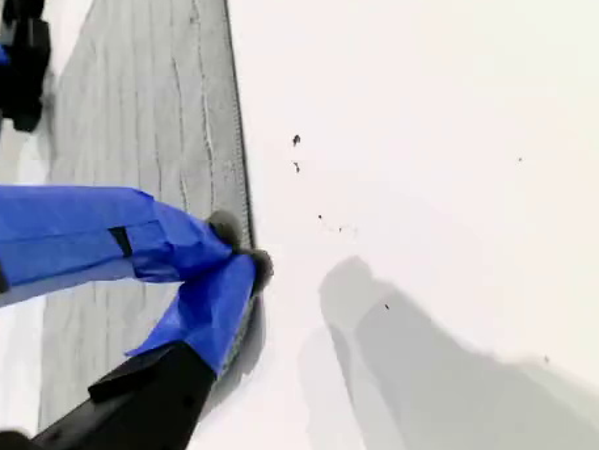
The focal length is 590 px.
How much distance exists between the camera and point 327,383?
152 mm

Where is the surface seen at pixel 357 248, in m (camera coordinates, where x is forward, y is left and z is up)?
(0.148, -0.014, -0.006)

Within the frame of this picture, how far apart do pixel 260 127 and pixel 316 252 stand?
0.054 meters

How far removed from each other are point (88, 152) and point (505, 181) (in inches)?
13.23

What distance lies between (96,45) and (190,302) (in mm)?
347

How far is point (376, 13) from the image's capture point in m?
0.150

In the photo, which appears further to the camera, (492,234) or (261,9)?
(261,9)

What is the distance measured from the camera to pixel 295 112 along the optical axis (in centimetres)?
17.7

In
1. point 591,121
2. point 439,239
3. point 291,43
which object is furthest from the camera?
point 291,43

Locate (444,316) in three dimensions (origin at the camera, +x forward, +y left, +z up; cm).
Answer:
(12.3, -3.0, -1.9)

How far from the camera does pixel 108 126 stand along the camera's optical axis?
358 millimetres

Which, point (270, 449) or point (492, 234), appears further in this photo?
point (270, 449)

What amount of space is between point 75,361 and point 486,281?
0.309 m

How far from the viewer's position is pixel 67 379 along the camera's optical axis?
0.372m

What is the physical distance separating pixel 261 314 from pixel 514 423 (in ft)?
0.295

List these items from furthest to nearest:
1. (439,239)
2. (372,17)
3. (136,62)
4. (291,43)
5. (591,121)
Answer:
(136,62) > (291,43) > (372,17) > (439,239) > (591,121)

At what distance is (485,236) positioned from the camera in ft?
0.383

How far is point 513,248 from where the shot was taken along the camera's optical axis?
4.39 inches

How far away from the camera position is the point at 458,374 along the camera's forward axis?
119mm

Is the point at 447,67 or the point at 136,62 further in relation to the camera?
the point at 136,62

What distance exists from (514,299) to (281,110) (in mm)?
100

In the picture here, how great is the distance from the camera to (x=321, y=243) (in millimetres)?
160

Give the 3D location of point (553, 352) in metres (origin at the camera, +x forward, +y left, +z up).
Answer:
(0.103, -0.043, -0.022)
